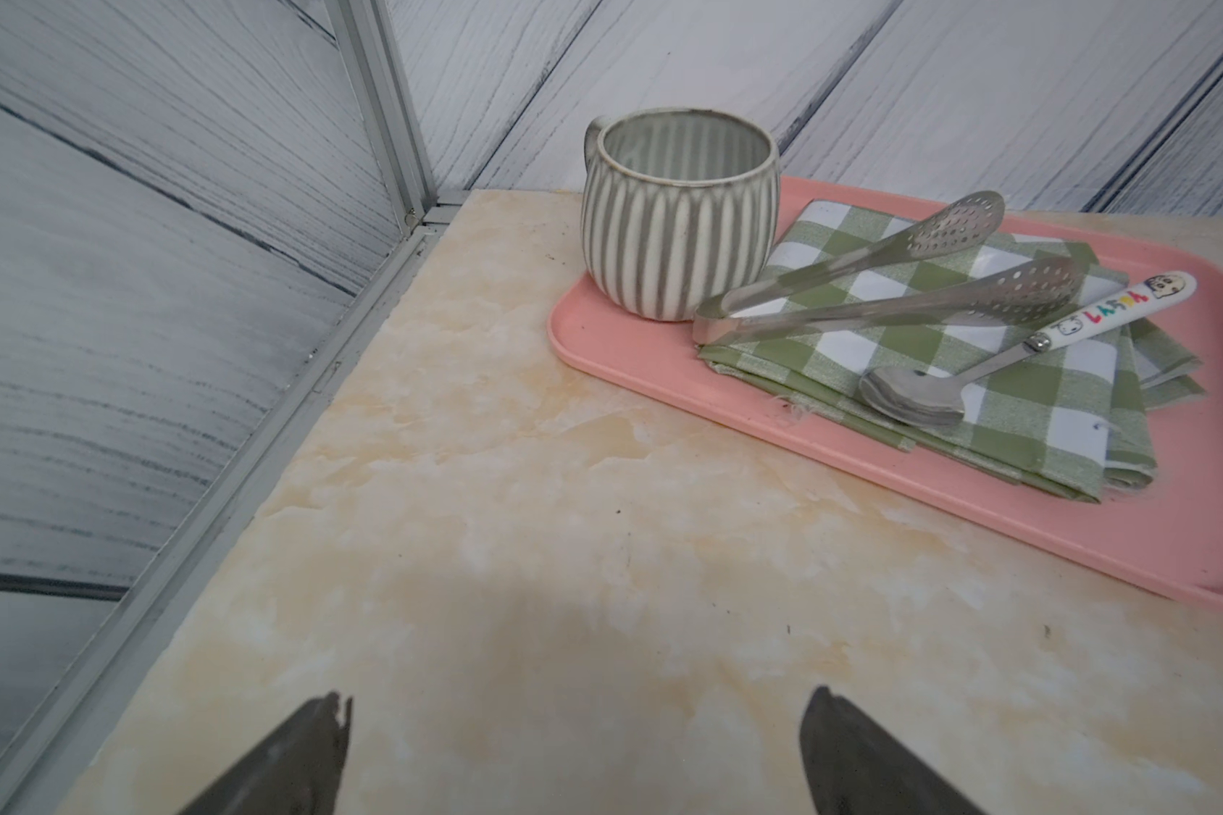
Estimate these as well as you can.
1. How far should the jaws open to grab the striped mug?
About 0.096 metres across.
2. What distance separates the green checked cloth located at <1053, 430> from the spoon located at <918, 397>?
That's roughly 0.055 metres.
